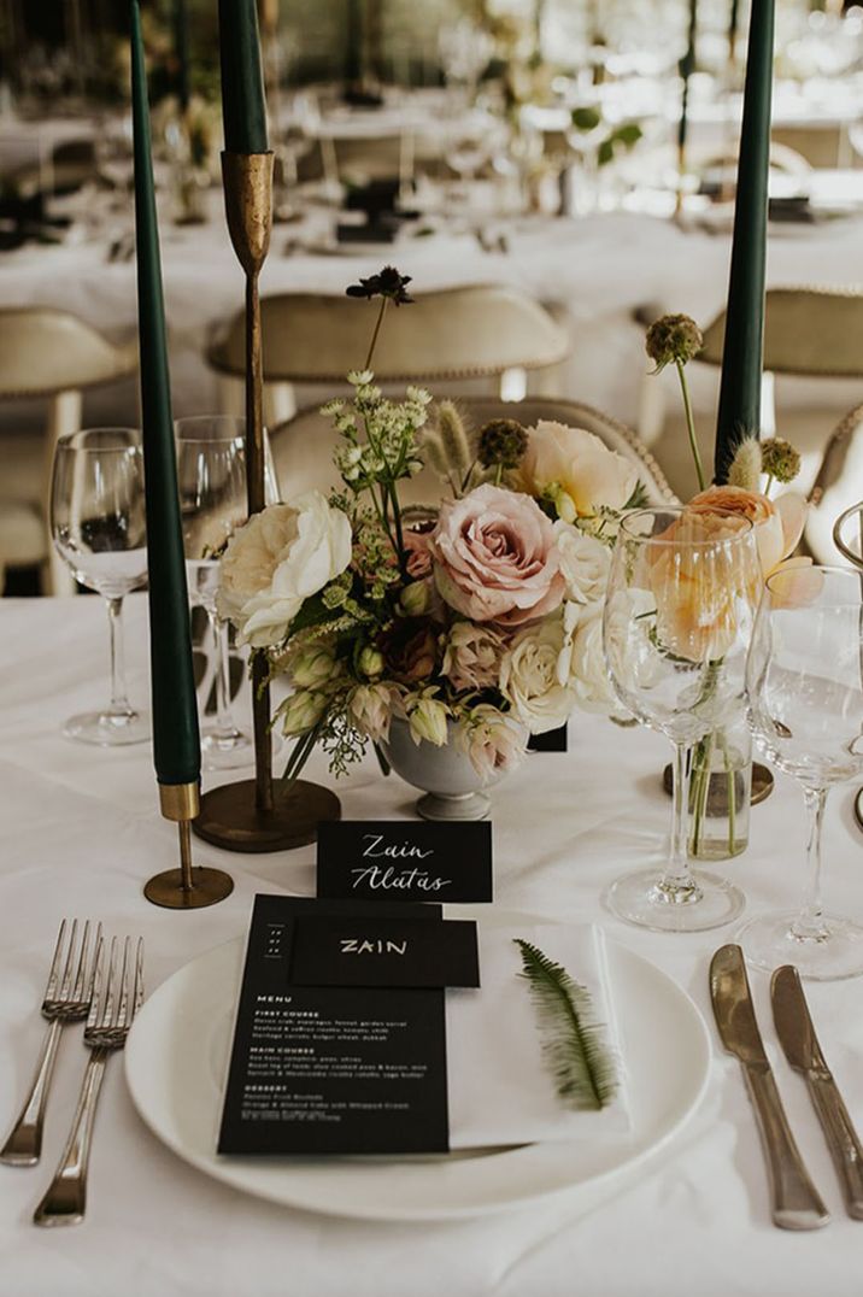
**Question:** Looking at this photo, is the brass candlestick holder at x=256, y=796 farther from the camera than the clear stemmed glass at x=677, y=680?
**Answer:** yes

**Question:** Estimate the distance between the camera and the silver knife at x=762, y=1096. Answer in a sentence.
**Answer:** It's 1.09 meters away.

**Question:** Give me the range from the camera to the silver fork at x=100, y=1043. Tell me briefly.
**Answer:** 1.13 meters, roughly.

